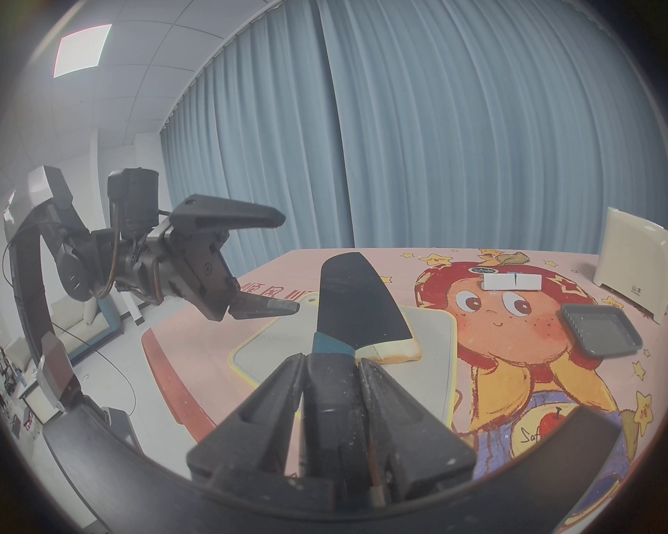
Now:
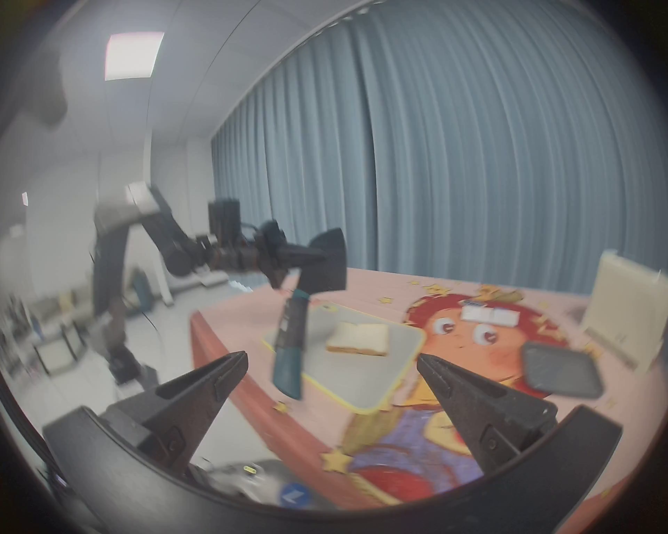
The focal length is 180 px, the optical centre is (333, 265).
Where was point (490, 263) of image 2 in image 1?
[472, 230]
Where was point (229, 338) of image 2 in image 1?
[184, 367]
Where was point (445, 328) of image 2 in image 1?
[470, 303]
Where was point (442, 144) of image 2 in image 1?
[413, 110]
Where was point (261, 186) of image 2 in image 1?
[217, 176]
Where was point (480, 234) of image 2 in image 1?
[460, 202]
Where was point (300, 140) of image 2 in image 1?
[255, 119]
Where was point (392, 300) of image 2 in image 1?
[392, 279]
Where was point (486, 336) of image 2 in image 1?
[519, 306]
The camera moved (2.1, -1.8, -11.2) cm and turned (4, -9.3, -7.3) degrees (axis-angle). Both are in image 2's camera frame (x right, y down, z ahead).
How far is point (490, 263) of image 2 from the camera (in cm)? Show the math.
In image 1: (472, 230)
Lens distortion: too large to triangulate
Estimated depth ~ 79.5 cm
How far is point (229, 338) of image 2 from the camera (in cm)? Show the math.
In image 1: (184, 367)
Lens distortion: too large to triangulate
Estimated depth ~ 31.5 cm
